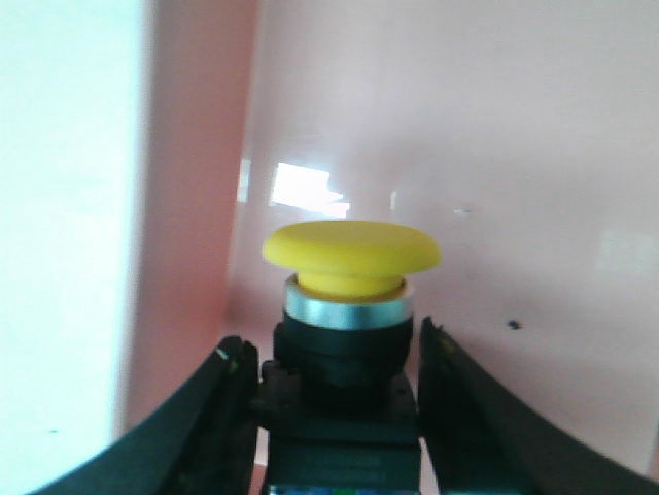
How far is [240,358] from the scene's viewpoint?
0.100 m

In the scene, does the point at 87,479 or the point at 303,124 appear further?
the point at 303,124

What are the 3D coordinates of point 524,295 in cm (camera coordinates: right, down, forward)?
(9.5, 2.8, 24.3)

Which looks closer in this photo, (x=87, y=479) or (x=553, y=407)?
(x=87, y=479)

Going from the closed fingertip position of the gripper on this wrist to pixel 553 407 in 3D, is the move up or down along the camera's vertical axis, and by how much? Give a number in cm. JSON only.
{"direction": "down", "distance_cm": 5.2}

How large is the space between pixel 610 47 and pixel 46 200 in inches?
10.80

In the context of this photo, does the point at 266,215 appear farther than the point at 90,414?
No

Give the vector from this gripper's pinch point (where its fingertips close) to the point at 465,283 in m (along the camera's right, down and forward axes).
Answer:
(0.064, -0.009, 0.128)

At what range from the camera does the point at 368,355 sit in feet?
0.329

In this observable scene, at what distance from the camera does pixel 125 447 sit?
0.232 ft

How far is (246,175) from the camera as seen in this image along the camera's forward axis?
24.4cm

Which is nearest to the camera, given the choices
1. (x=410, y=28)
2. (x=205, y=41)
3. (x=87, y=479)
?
(x=87, y=479)

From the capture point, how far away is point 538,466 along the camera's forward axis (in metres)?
0.065

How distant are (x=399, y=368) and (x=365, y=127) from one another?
0.505ft

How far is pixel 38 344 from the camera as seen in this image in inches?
10.41

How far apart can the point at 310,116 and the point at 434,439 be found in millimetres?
185

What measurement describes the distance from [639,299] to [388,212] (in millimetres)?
124

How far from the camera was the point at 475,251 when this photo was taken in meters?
0.242

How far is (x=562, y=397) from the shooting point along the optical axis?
248mm

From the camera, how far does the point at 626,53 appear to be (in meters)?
0.227

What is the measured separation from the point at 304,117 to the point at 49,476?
0.233 meters

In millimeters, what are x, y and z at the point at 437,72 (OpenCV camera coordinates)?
(51, -74, 233)

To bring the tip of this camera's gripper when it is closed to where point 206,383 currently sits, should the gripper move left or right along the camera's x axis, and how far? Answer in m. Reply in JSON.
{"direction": "left", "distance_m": 0.024}

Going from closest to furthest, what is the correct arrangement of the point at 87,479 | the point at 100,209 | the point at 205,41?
the point at 87,479
the point at 205,41
the point at 100,209

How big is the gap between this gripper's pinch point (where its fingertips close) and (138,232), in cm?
7.4

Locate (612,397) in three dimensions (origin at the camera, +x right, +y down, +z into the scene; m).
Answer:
(0.137, 0.078, 0.246)
